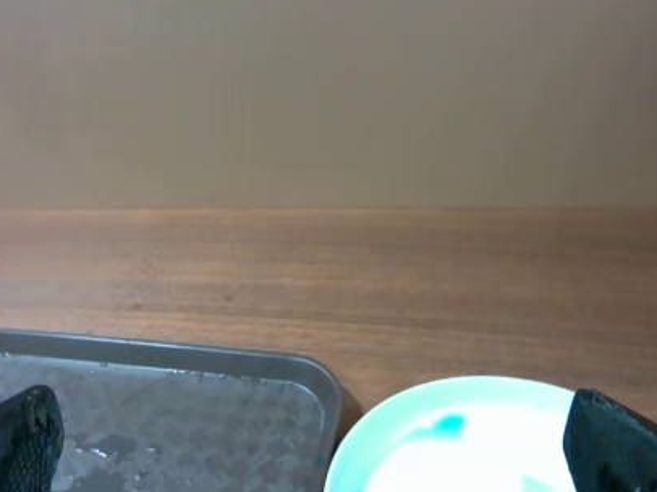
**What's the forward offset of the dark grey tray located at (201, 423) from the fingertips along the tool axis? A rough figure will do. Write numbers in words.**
eighteen centimetres

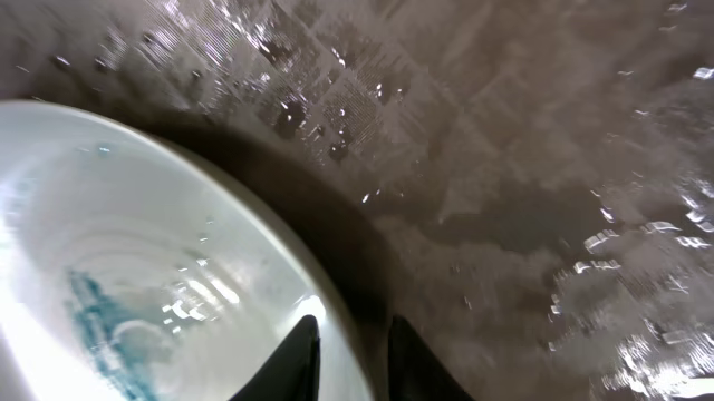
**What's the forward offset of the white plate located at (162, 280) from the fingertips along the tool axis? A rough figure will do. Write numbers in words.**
two centimetres

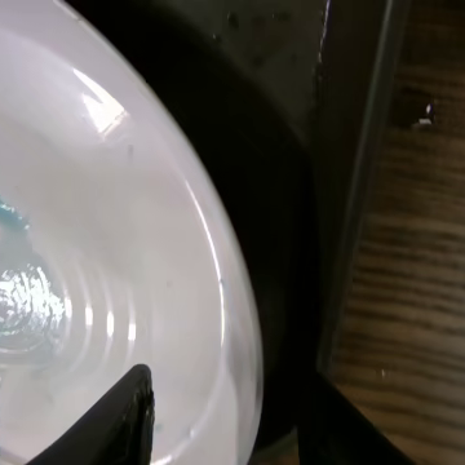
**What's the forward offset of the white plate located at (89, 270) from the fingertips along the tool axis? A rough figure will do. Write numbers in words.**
three centimetres

